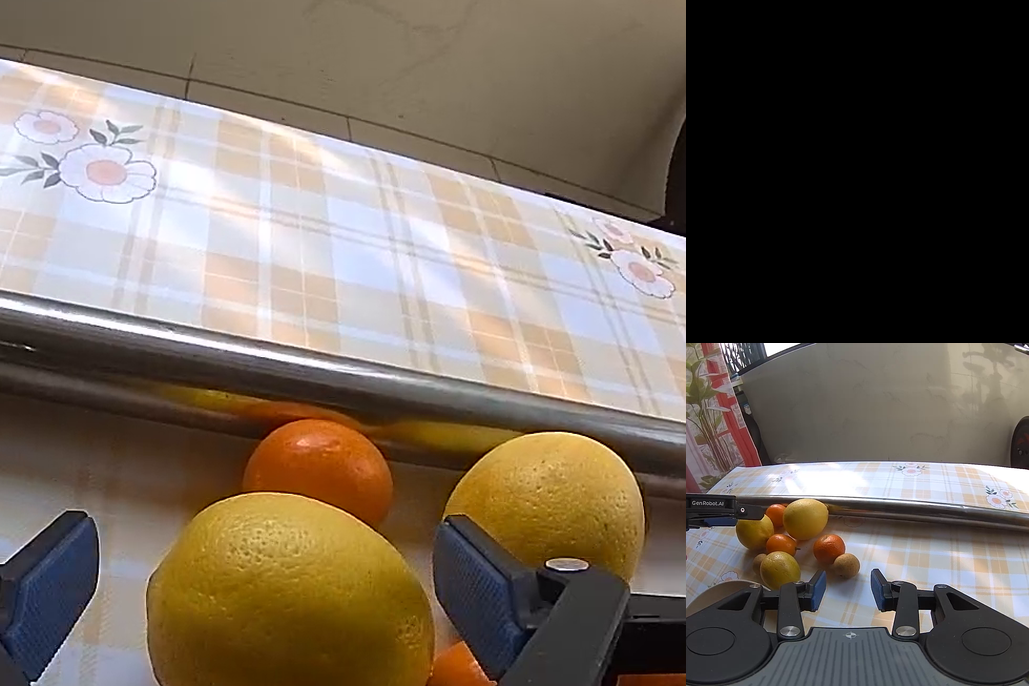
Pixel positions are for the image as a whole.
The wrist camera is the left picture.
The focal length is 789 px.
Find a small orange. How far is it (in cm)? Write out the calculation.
Position in the image: (317, 471)
Opposite edges: (255, 447), (393, 484)
Apparent span = √((393 − 255)² + (484 − 447)²) = 143 px
True span ≈ 3.8 cm
Distance from the camera = focal length × true span / apparent span = 789 × 3.8 / 143 = 21.0 cm
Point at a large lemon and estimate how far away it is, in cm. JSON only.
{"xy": [289, 615], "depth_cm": 14.4}
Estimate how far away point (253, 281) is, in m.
0.285
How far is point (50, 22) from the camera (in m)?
1.269
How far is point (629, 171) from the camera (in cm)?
147.9
